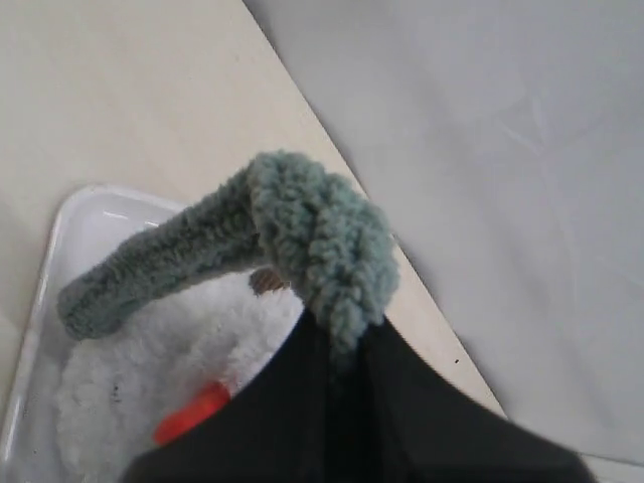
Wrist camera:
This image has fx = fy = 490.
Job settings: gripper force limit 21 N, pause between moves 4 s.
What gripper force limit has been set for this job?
21 N

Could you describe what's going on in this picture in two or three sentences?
A dark gripper reaches in from the bottom edge, with a fuzzy grey-green strip bent over at its tip. Beneath it is a white tray holding something white and fluffy, along with something bright red. The tray rests on a pale beige surface, with a plain light grey area to the right.

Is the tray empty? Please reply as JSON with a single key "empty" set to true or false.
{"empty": false}

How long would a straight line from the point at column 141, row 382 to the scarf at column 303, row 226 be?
16.7 cm

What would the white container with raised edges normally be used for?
Holding or carrying small items

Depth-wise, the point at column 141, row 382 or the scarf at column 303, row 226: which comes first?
The scarf

